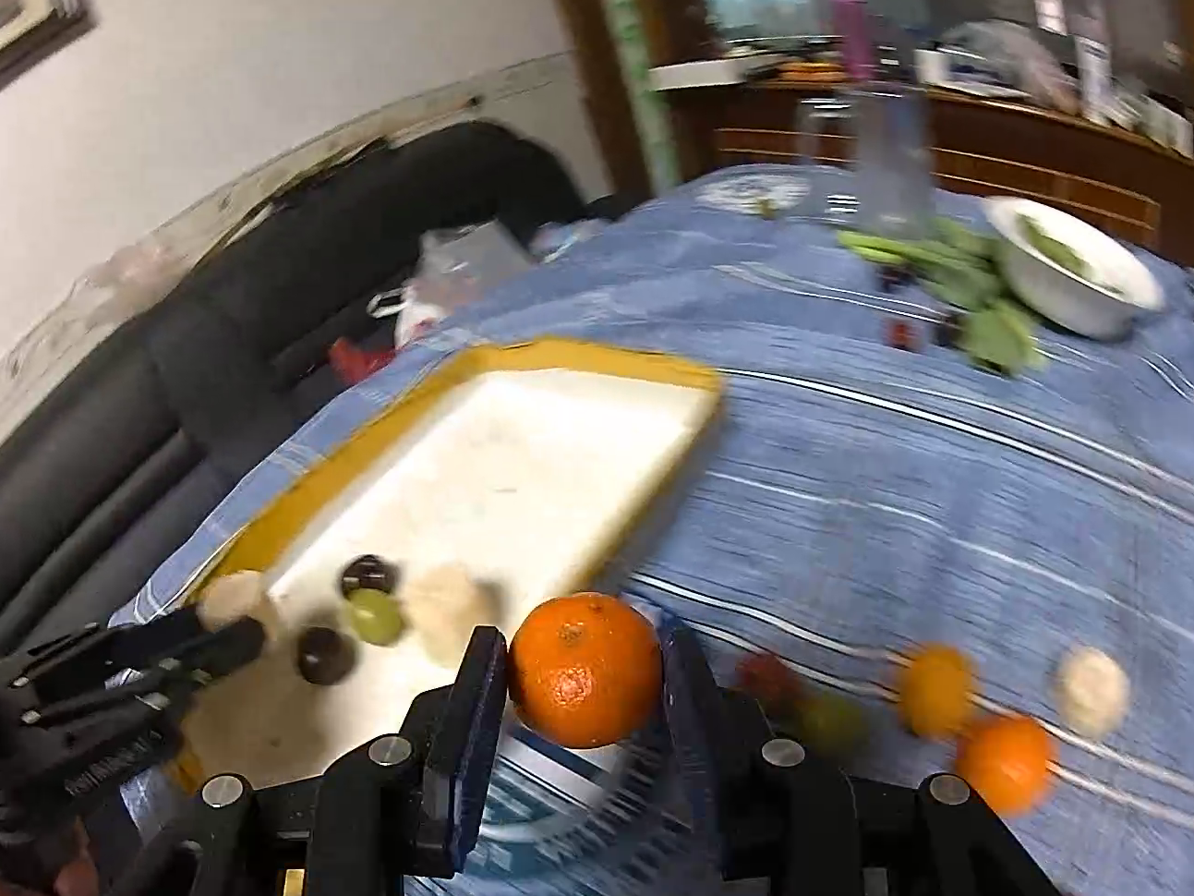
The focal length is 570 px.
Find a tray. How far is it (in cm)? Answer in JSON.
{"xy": [518, 464], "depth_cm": 32.1}
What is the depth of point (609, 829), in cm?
17.0
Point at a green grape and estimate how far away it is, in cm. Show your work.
Pixel: (374, 610)
Opposite edges: (370, 588), (381, 645)
Span in pixels = √((381 − 370)² + (645 − 588)²) = 58 px
Real span ≈ 2.6 cm
Distance from the camera = focal length × real span / span in pixels = 570 × 2.6 / 58 = 25.6 cm
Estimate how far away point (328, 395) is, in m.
0.96
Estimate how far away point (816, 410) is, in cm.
28.7
